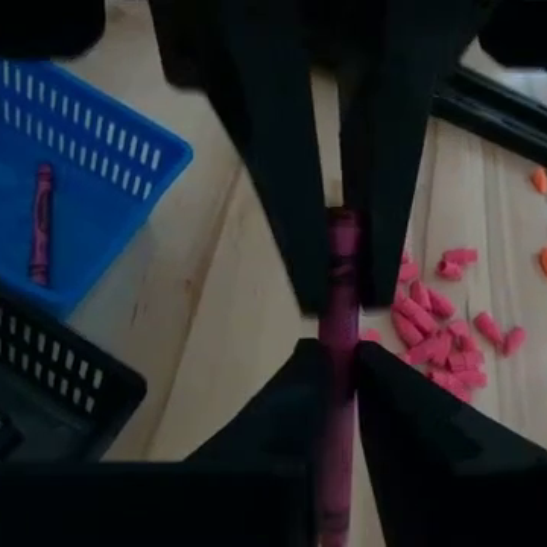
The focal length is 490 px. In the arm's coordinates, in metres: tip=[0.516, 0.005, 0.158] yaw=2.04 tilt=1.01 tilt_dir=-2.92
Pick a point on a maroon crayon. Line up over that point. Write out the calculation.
Maroon crayon: at (339, 382)
Going straight down, the gripper lands at: (345, 359)
Error right in the image: about -0.003 m
Error up in the image: about -0.006 m
Image right, in the arm's axes = (cos(yaw), sin(yaw)) = (cos(2.04), sin(2.04)) = (-0.452, 0.892)
Image up, in the arm's axes = (-sin(yaw), cos(yaw)) = (-0.892, -0.452)
Move = error right * image right + error up * image up = -0.003 * (-0.452, 0.892) + (-0.006) * (-0.892, -0.452) = (0.007, 0.000) m
Goal = tip + move = (0.516, 0.005) + (0.007, 0.000) = (0.523, 0.005) m
Length of the move = sqrt(0.007^2 + 0.000^2) = 0.007 m
Lined up before the move (within 0.02 m)? 0.007 < 0.02, so yes
